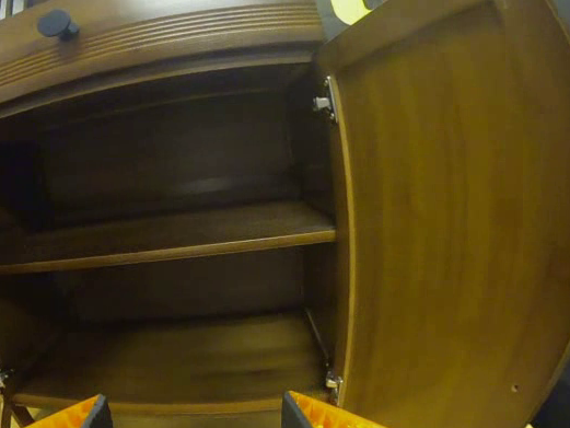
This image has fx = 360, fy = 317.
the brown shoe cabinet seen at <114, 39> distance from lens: 31.3 centimetres.
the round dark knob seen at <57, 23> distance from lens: 26.7 centimetres.
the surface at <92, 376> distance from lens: 49.7 centimetres.
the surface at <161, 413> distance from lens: 43.1 centimetres.
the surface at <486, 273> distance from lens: 17.7 centimetres.
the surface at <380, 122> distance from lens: 27.6 centimetres.
